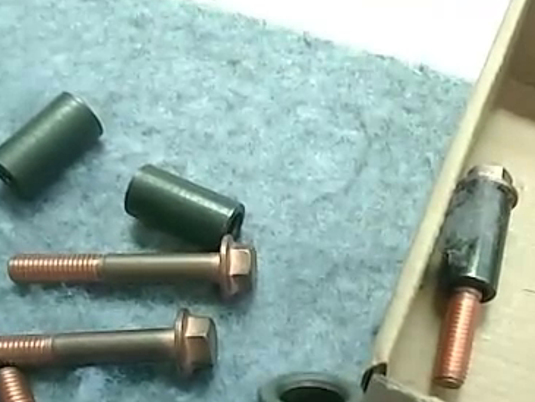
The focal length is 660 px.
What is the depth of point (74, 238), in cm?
21.3
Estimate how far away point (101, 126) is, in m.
0.223
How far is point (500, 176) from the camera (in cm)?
21.1
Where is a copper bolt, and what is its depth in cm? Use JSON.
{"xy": [230, 267], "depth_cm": 19.8}
